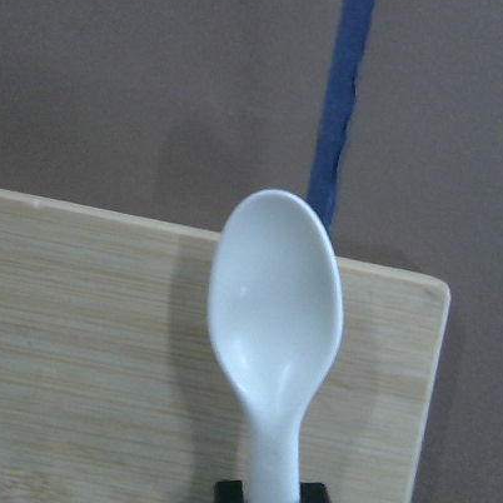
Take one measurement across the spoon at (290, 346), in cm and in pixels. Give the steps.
Actual size ≈ 3.2 cm
Opposite edges: (213, 346), (338, 346)
Apparent size = 338 - 213 = 125 px
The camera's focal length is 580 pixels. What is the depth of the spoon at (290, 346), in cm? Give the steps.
Depth = focal length · actual size / apparent size = 580 · 3.2 / 125 = 14.8 cm
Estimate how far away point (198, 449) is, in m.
0.158
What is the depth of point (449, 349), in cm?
17.8
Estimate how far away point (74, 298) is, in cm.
15.8
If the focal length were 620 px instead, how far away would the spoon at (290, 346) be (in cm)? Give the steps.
Depth = focal length · actual size / apparent size = 620 · 3.2 / 125 = 15.9 cm
